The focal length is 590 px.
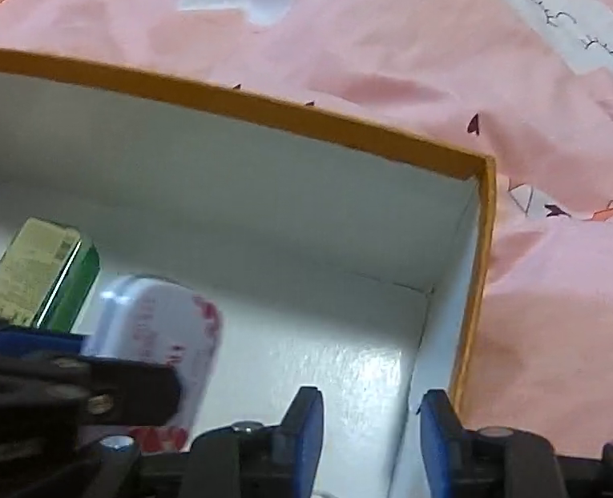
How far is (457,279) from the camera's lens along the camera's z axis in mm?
251

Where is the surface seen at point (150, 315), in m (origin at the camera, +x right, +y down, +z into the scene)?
(-0.048, 0.020, 0.180)

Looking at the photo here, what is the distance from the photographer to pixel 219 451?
0.310 ft

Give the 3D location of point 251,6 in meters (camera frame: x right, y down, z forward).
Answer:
(-0.054, -0.220, 0.514)

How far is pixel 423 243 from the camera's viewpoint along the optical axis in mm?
294

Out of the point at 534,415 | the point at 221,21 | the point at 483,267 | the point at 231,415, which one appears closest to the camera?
the point at 483,267

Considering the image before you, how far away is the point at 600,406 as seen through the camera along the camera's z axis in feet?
0.722

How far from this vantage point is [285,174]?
283 millimetres

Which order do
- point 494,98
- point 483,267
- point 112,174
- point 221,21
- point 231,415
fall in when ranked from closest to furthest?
1. point 483,267
2. point 231,415
3. point 112,174
4. point 494,98
5. point 221,21

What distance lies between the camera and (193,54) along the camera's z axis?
48.0cm

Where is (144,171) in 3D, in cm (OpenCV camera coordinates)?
(-8.7, -4.1, 31.3)

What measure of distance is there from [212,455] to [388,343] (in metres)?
0.227

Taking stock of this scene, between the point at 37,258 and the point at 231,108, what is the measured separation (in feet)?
0.444

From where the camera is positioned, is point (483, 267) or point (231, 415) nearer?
point (483, 267)

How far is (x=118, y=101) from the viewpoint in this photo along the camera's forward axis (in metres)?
0.272

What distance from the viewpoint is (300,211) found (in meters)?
0.302

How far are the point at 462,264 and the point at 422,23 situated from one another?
296 mm

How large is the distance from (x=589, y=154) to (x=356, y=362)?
0.814 feet

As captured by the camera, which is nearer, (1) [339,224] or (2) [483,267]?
(2) [483,267]

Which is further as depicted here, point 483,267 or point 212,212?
point 212,212

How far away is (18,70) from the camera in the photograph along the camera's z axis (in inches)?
10.69

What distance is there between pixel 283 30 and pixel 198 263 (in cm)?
24.8

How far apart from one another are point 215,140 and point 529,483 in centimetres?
22.8
